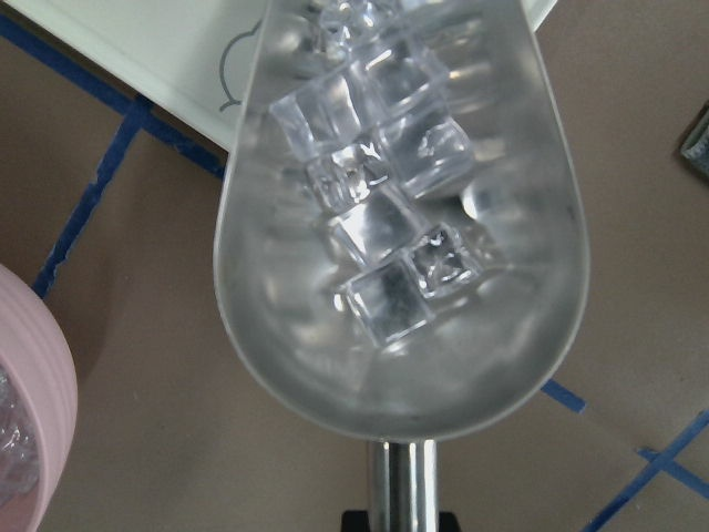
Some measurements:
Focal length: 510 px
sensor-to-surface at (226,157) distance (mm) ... 284
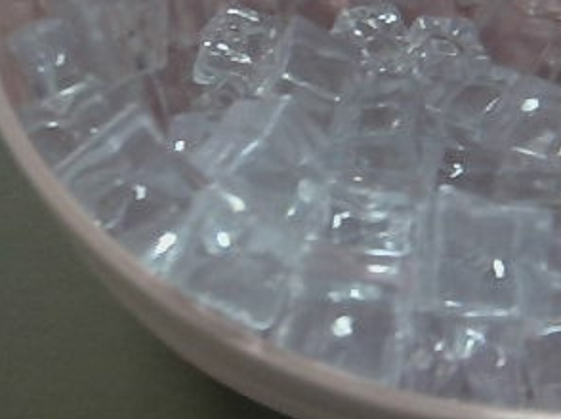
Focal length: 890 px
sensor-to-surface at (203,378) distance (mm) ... 236
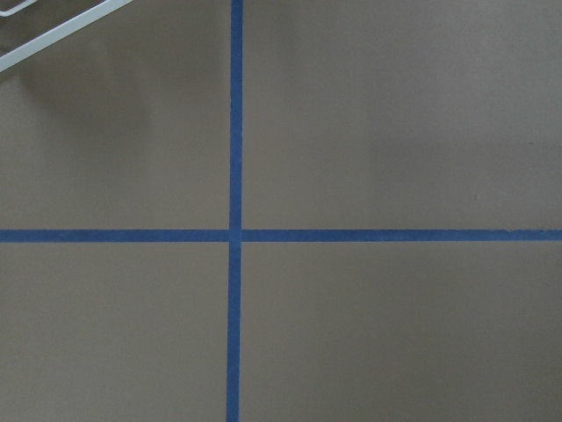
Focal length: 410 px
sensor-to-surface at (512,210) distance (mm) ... 348
